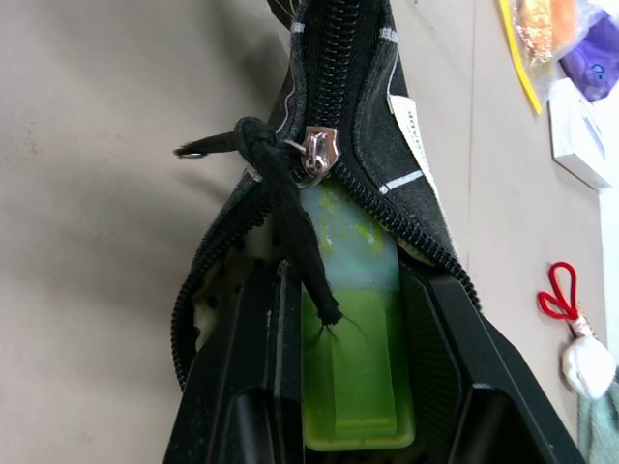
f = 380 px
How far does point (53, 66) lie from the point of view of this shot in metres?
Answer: 0.132 metres
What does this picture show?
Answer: Black gripper jaws hold a green, translucent-ended object at the opening of a dark zippered pouch on a pale surface, with a few other items off to the right.
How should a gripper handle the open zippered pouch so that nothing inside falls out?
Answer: Hold it gently by its fabric sides with the opening facing up.
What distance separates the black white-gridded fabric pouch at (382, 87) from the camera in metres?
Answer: 0.091 metres
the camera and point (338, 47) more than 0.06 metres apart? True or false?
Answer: true
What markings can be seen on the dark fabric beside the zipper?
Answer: Thin white lines
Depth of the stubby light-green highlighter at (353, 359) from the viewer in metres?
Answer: 0.079 metres
